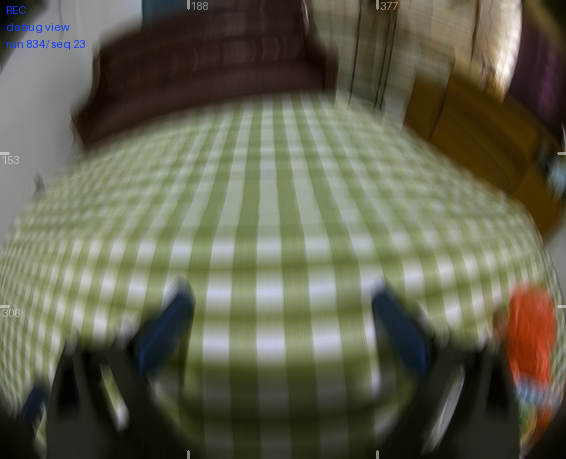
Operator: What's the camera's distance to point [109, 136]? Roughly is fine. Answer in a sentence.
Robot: I'd estimate 980 millimetres.
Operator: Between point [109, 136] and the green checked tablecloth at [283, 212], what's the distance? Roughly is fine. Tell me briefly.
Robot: Roughly 1480 millimetres in a straight line.
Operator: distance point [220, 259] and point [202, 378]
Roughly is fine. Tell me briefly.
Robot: roughly 92 millimetres
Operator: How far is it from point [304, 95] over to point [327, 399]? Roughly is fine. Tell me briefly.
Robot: Close to 1537 millimetres.
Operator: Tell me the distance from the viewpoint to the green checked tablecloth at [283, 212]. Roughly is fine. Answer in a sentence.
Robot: I'd estimate 195 millimetres.
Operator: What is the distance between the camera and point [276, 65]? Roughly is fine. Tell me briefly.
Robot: About 1274 millimetres.
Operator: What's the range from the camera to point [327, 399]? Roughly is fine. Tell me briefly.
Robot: Looks like 101 millimetres.
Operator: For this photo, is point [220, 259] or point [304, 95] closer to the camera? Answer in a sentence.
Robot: That would be point [220, 259].
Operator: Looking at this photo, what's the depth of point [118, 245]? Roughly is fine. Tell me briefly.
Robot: About 170 millimetres.
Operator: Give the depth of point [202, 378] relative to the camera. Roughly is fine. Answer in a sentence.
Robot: Its depth is about 98 millimetres.
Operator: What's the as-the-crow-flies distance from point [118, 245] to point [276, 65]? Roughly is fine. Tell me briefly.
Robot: About 1640 millimetres.
